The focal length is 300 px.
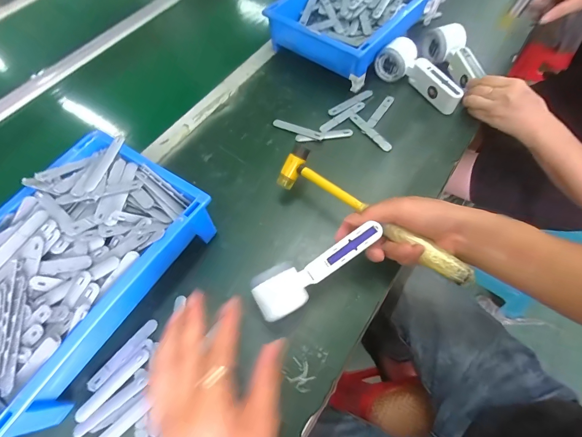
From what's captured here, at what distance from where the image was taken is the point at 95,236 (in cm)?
34.6

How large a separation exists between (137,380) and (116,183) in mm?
238

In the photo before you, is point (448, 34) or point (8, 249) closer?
point (8, 249)

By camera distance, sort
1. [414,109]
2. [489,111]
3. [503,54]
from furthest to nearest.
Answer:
[503,54] → [414,109] → [489,111]

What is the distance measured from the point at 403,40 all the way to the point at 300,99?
199mm

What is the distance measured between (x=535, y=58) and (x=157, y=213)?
1424 millimetres

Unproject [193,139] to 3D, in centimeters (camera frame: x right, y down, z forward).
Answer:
(-16.7, -13.5, 51.6)

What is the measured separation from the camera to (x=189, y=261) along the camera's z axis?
41.2 cm

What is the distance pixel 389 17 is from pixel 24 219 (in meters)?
0.655

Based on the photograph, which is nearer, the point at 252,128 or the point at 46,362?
the point at 46,362

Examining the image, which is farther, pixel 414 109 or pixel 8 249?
pixel 414 109

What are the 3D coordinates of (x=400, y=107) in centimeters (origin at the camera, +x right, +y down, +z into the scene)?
(19.2, -19.4, 52.9)

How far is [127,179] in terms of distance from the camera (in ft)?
1.261

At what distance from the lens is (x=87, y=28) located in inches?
40.94

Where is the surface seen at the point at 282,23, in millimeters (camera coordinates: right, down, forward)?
(-16, -347, 538)

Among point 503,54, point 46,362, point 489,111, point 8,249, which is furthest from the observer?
point 503,54

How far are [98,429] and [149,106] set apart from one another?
2.193m

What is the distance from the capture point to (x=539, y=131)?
1.477 ft

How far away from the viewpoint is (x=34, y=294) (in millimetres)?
325

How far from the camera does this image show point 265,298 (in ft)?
1.134

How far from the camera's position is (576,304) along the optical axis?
32.2cm

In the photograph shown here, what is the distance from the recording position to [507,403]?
1.375ft

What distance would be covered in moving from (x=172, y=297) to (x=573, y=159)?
605 millimetres
